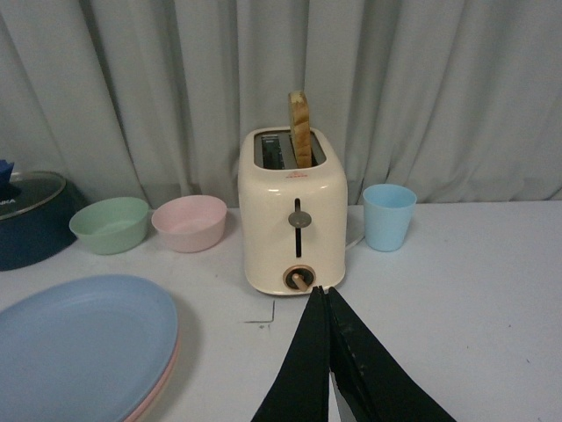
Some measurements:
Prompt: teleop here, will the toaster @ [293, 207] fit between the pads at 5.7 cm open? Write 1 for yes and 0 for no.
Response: 0

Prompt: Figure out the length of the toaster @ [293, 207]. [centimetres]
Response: 20.3 cm

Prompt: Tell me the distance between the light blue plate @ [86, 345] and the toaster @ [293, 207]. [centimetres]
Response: 27.8 cm

